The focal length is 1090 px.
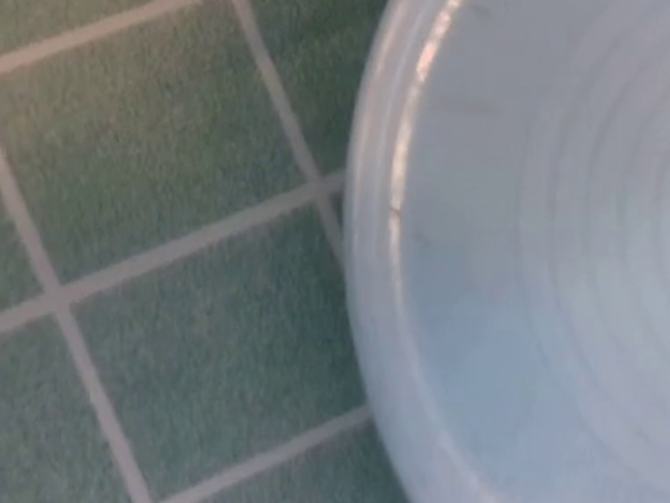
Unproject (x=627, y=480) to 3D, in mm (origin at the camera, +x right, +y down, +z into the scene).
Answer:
(58, 46, 217)

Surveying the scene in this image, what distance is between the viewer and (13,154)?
21.0cm

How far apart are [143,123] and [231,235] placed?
27 mm

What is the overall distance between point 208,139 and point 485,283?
61 mm

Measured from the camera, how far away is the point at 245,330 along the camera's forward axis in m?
0.214

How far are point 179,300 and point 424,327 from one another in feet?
0.155

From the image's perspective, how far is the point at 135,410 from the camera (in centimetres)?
21.1

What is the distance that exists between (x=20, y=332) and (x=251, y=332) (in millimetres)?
42

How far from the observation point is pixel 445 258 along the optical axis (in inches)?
8.30

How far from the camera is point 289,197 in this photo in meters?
0.215

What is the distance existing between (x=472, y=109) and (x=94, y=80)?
2.86 inches

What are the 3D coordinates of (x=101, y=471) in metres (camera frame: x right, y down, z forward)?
(-0.043, 0.041, 0.210)

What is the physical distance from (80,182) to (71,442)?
0.158ft

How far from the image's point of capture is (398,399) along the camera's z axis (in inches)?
8.17

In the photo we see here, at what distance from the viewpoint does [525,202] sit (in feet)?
0.704

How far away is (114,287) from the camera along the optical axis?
0.211 m

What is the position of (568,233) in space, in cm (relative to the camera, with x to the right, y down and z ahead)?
(4.7, -0.4, 21.6)

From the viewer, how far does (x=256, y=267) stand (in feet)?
0.706
